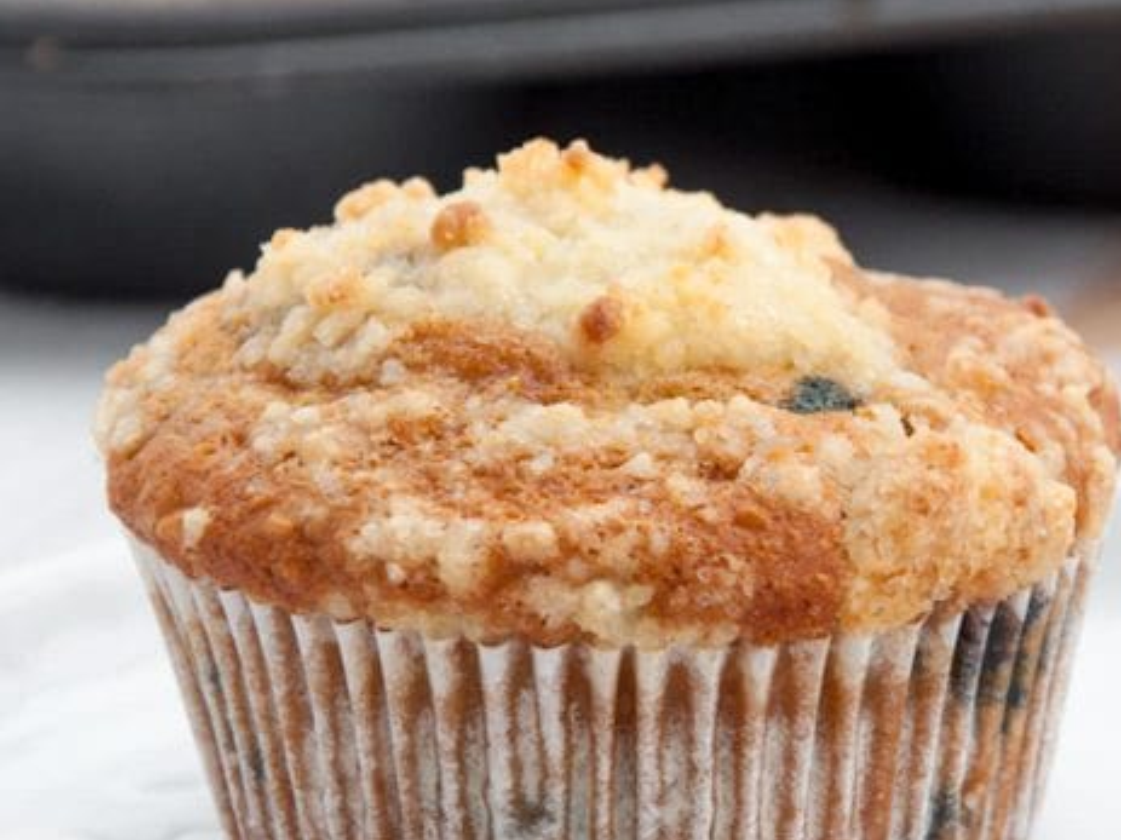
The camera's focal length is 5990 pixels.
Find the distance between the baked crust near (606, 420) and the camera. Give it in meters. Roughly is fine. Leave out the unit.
0.44
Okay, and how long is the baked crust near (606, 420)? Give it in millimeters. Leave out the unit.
75
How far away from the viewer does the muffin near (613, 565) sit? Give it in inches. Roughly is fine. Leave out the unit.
17
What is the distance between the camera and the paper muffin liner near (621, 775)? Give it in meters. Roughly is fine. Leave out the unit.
0.44
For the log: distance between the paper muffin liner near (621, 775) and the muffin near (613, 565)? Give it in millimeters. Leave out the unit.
18
